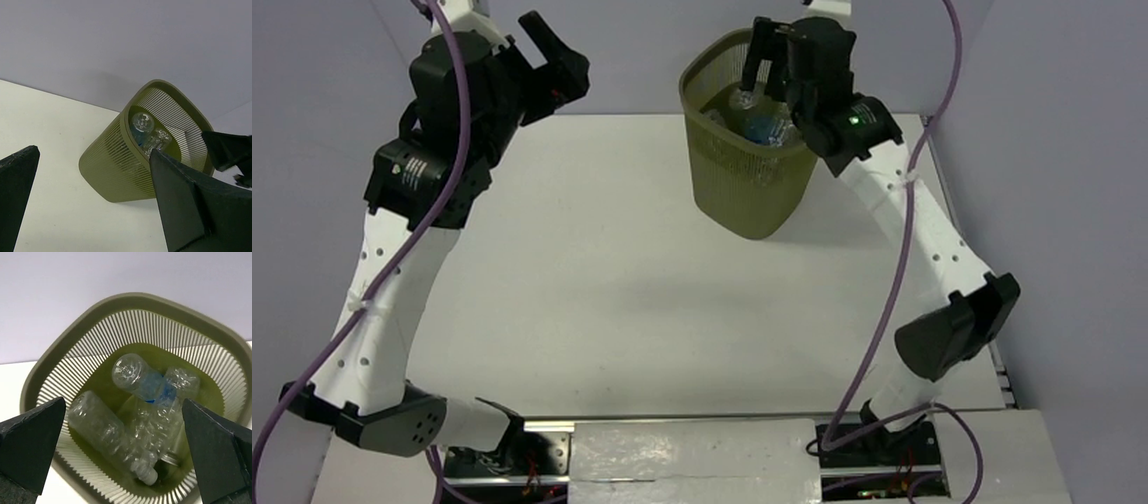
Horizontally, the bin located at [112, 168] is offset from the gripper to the right.
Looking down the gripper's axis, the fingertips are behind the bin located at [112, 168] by 16 centimeters.
